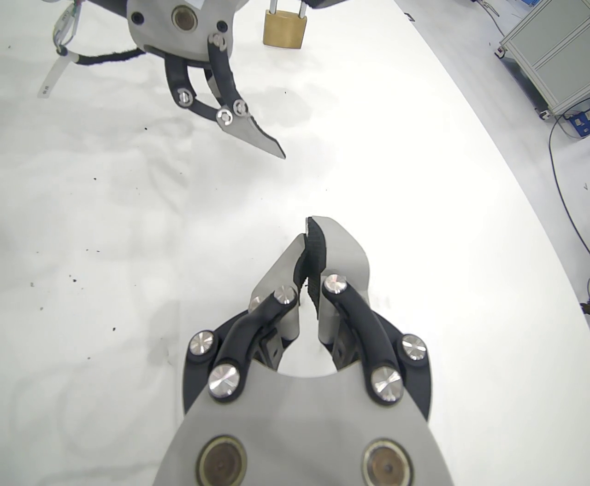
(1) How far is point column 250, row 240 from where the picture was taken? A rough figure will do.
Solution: 17 centimetres
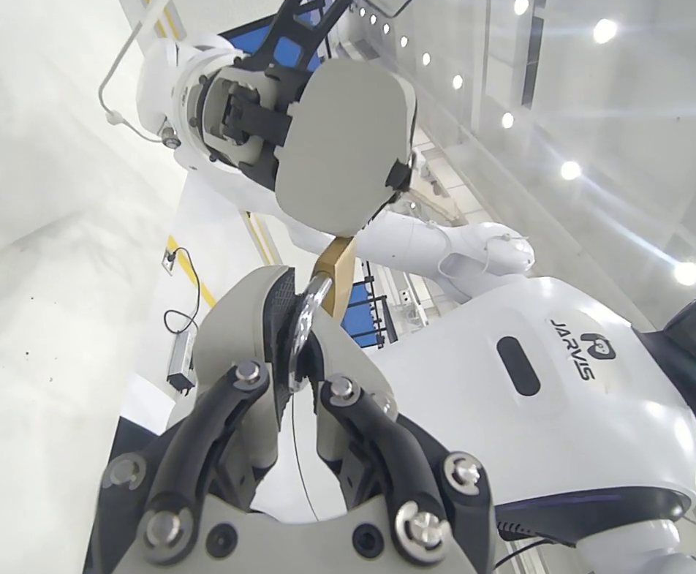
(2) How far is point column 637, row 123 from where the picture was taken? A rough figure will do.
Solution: 410 centimetres
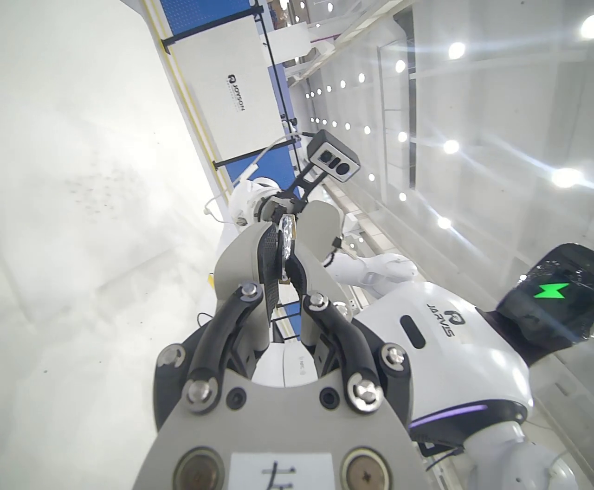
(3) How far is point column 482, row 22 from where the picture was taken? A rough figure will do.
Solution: 270 centimetres
